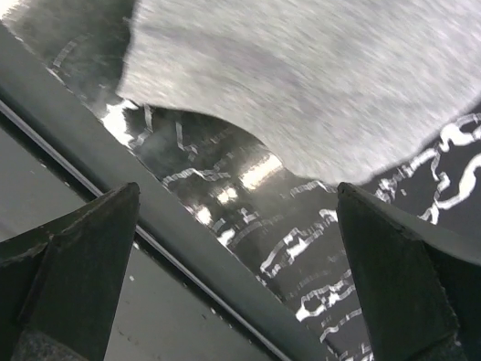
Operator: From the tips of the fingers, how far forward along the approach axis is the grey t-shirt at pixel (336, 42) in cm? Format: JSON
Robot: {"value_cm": 7.4}
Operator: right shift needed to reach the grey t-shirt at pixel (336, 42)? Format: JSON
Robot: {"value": true}
